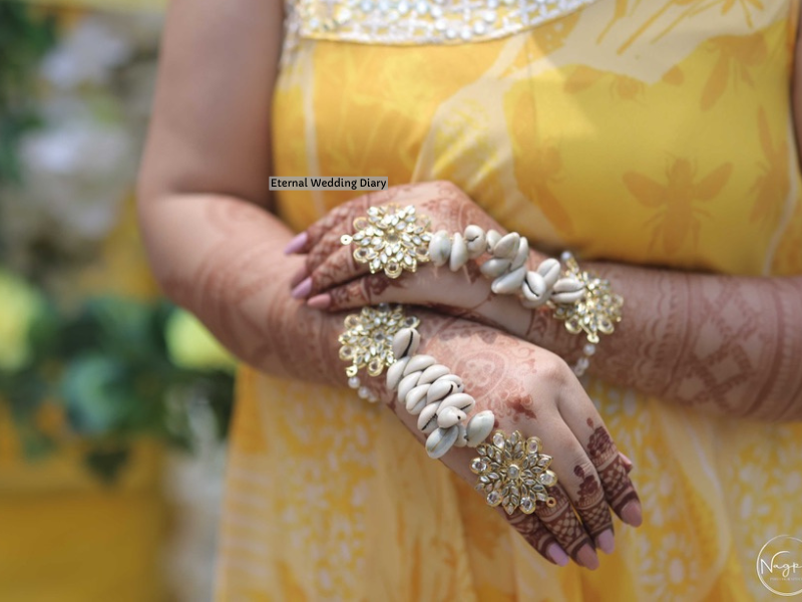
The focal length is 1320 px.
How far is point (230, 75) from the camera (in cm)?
85.3
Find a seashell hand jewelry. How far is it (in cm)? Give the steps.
Pixel: (504, 267)
Edges: (354, 221), (621, 315)
Size in the image = sqrt((621 - 354)^2 + (315 - 221)^2) = 283 px
Actual size: about 15.8 cm
Distance = focal length * actual size / size in the image = 1320 * 15.8 / 283 = 73.7 cm
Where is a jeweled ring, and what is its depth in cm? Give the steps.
Pixel: (391, 239)
Edges: (340, 240), (430, 239)
Size in the image = sqrt((430 - 340)^2 + (240 - 239)^2) = 90 px
Actual size: about 5.1 cm
Distance = focal length * actual size / size in the image = 1320 * 5.1 / 90 = 74.8 cm
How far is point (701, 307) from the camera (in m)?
0.760
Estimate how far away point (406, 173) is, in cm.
79.7
